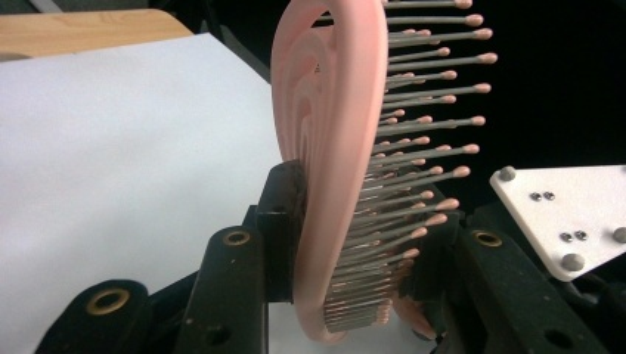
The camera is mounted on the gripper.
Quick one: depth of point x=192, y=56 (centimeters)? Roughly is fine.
approximately 44 cm
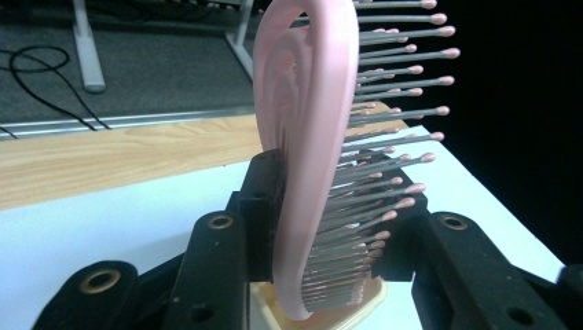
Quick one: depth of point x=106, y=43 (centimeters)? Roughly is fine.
approximately 138 cm
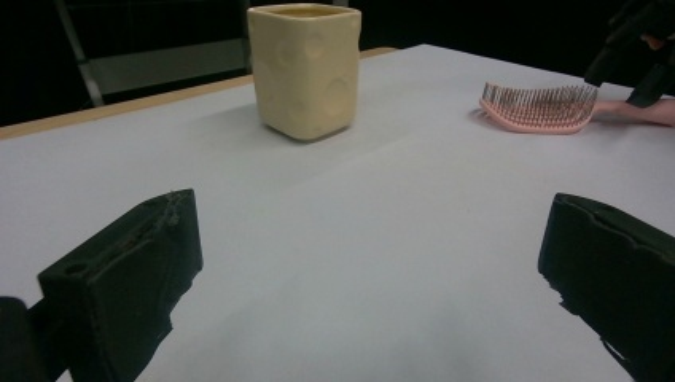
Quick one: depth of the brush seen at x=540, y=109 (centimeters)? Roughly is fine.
approximately 37 cm
